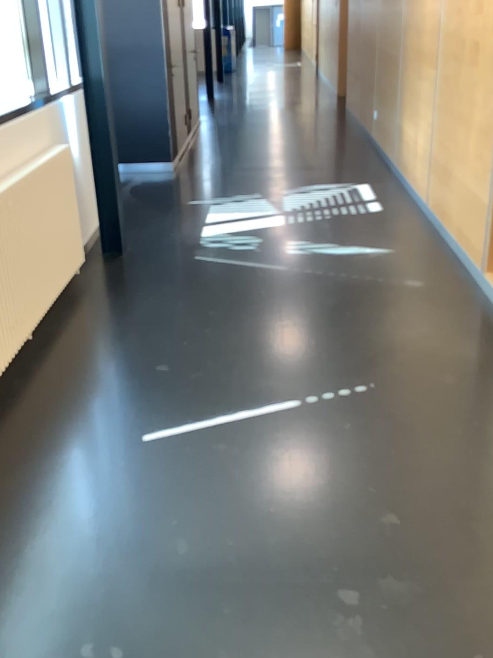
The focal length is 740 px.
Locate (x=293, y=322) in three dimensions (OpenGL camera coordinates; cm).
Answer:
(25, 3, -394)

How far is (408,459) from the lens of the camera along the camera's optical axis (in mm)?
2754

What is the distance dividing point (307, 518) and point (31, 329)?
78.1 inches

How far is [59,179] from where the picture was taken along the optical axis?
4256 millimetres

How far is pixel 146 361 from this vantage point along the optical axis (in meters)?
3.56

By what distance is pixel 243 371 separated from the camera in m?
3.44

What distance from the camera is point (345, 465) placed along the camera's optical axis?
2.73 metres

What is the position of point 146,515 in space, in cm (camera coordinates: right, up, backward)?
(-34, -63, -249)

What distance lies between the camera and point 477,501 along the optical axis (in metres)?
2.53

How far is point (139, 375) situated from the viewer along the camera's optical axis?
3.43m

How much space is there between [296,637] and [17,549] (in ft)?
3.07

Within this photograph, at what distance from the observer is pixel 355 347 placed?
3.64 metres

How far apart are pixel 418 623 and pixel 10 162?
2.82 m

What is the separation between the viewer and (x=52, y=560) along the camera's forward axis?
7.48 ft

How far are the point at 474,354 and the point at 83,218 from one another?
8.66ft

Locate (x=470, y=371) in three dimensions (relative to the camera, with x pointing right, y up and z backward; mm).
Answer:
(1012, -193, -3364)

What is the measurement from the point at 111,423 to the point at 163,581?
38.1 inches
